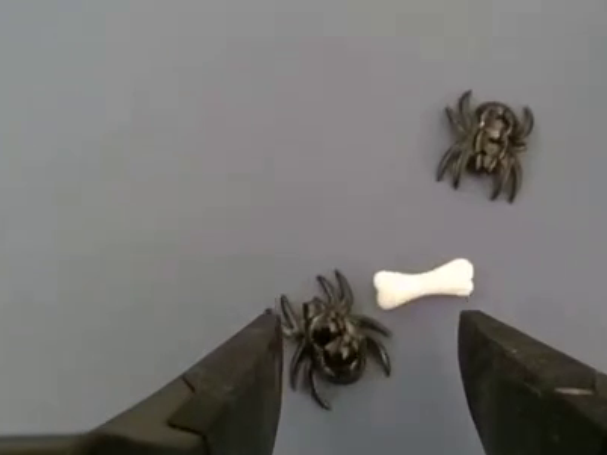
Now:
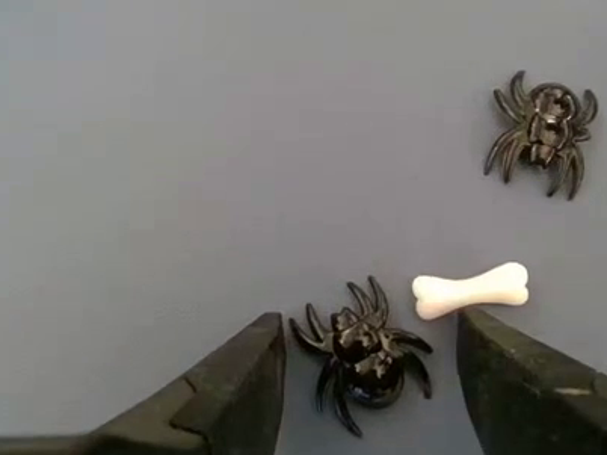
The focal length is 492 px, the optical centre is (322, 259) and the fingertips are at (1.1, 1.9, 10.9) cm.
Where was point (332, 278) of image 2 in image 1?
[303, 273]
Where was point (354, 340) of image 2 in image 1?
[323, 327]
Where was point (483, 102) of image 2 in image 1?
[436, 118]
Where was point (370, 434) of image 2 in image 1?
[339, 408]
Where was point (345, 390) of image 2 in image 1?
[313, 369]
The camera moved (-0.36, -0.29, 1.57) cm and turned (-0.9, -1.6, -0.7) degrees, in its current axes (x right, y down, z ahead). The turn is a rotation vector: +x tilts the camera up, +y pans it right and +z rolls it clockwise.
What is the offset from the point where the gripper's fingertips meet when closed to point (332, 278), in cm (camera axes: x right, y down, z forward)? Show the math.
Match in image 1: (303, 273)
Lens distortion: small, but the shift is too small to rely on once the turn is undone
Estimated depth ≈ 11.1 cm
Right of the camera = (x − centre x) × depth / focal length = (332 − 322) × 11.1 / 492 = 0.2 cm
Down from the camera = (y − centre y) × depth / focal length = (278 − 259) × 11.1 / 492 = 0.4 cm
From the fingertips = (right, down, depth) − fingertips = (0.2, 0.4, 11.1) − (1.1, 1.9, 10.9) = (-0.9, -1.5, 0.2) cm
Is that point where the fingertips would close? maybe
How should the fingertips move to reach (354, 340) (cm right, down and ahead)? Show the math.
Match in image 1: (323, 327)
Lens distortion: small
With the camera's turn undone = (323, 327) rotated by (0.9, 1.6, 0.7) degrees = (336, 319)
Disparity in y = 319 − 340 = -21 px
Pixels from centre = 319 − 259 = 60 px
Depth = (focal length × move down − pixels from centre × move ahead) / disparity = (492 × (-0.29) − 60 × 1.57) / (-21) = (-142.68 − 94.2) / (-21) = -236.88 / (-21) = 11.3 cm
Right of the camera = (x − centre x) × depth / focal length = (354 − 322) × 11.3 / 492 = 0.7 cm
Down from the camera = (y − centre y) × depth / focal length = (340 − 259) × 11.3 / 492 = 1.9 cm
From the fingertips = (right, down, depth) − fingertips = (0.7, 1.9, 11.3) − (1.1, 1.9, 10.9) = (-0.4, 0.0, 0.4) cm
Is that point where the fingertips would close? yes
